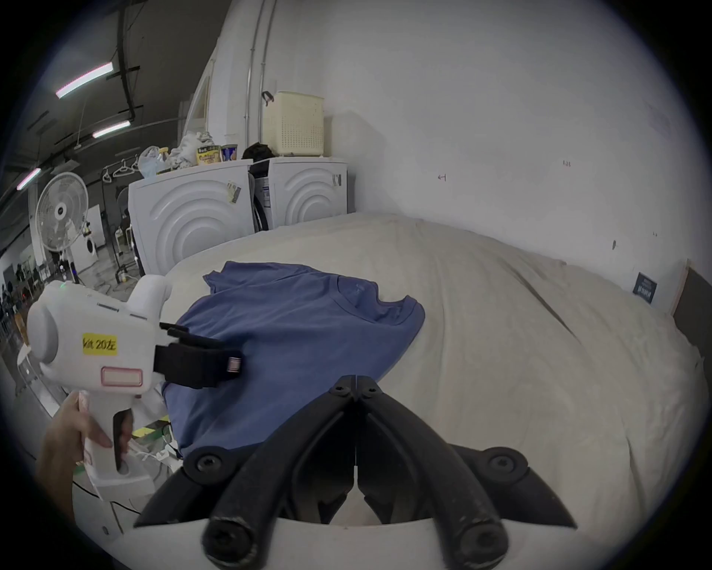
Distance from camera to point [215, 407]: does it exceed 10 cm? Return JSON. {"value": true}
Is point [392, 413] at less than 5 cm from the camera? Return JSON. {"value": false}
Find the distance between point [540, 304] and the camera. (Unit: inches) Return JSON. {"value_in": 13.7}
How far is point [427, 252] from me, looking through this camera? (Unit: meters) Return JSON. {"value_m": 0.596}
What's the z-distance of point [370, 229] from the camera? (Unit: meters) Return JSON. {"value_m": 0.821}
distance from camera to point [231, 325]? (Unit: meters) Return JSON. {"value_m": 0.305}
